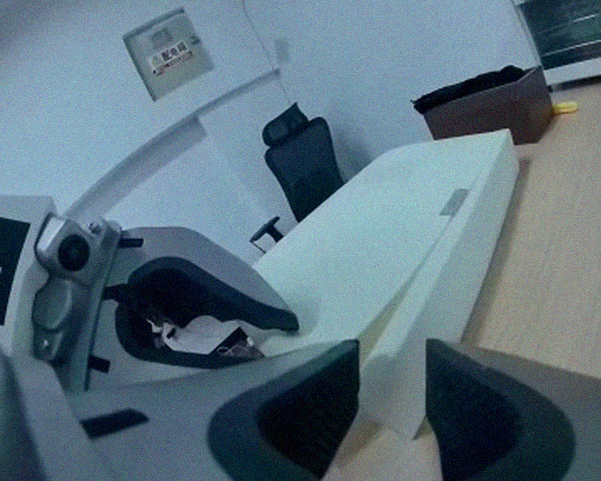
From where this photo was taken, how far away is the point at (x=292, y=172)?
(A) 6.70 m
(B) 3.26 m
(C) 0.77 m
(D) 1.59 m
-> D
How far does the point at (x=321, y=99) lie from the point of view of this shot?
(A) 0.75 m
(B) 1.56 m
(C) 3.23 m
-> B
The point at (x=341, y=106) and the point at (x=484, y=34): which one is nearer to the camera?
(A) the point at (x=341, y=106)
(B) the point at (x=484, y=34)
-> B
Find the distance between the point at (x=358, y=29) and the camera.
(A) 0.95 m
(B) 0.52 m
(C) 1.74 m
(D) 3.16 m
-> A
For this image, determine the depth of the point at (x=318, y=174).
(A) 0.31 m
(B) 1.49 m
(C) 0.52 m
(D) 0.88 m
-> B
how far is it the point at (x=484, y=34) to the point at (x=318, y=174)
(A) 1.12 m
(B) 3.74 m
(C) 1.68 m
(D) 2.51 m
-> A
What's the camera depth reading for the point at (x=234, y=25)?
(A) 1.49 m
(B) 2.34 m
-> A
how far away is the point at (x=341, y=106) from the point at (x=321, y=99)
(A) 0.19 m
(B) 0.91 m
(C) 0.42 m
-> A
